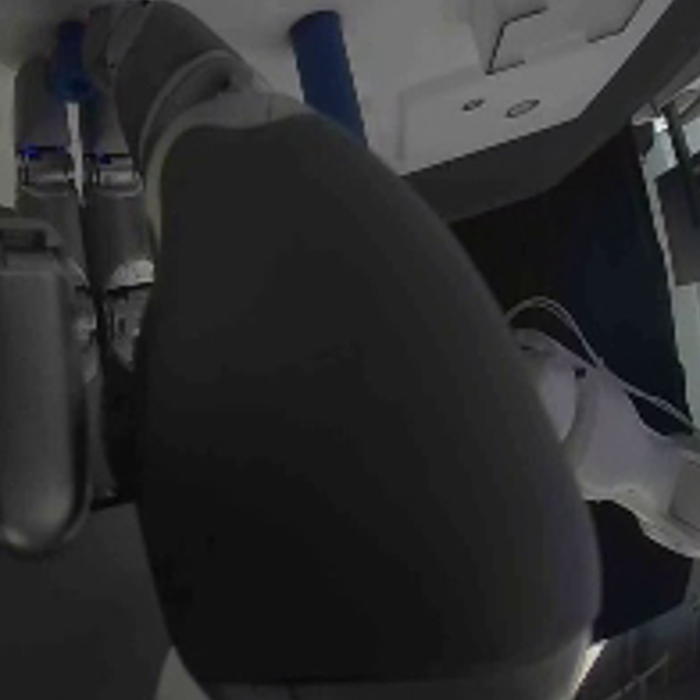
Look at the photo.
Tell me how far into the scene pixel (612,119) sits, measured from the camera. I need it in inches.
approx. 17.2 in
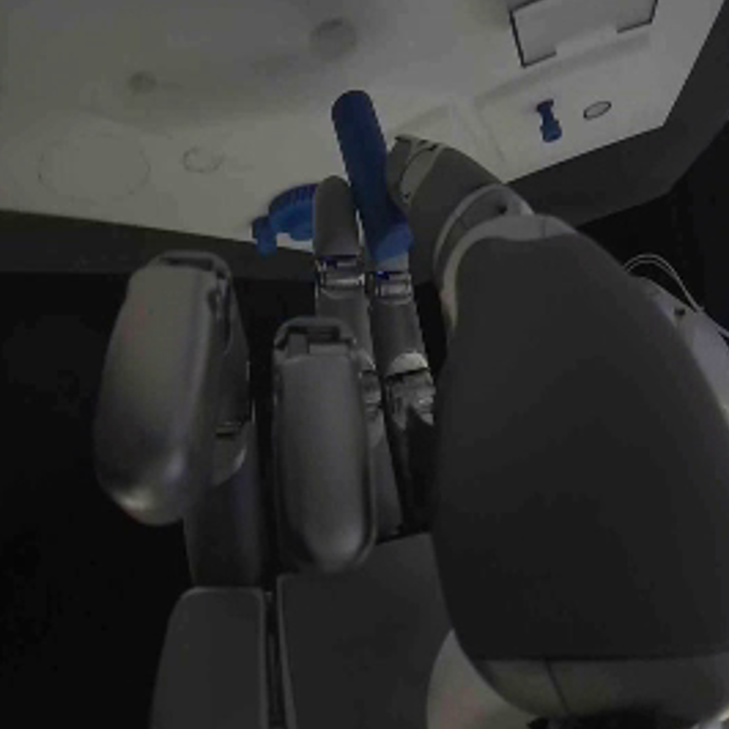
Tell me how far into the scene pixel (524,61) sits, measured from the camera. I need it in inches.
approx. 5.2 in
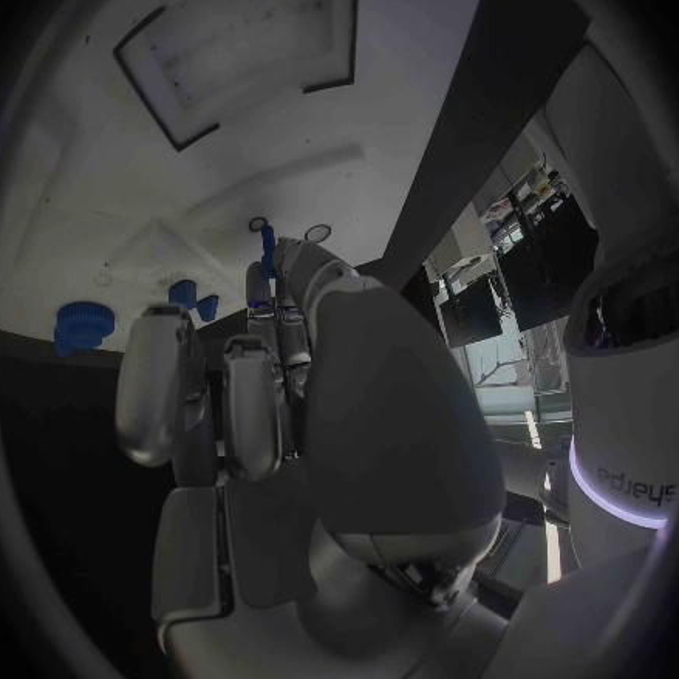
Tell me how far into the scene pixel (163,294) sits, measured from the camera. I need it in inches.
approx. 5.4 in
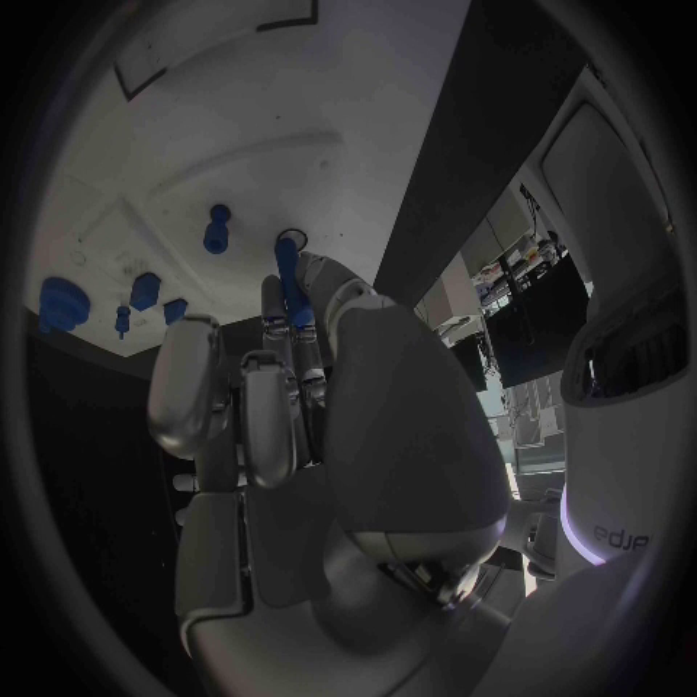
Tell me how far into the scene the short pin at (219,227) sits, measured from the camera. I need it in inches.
approx. 3.3 in
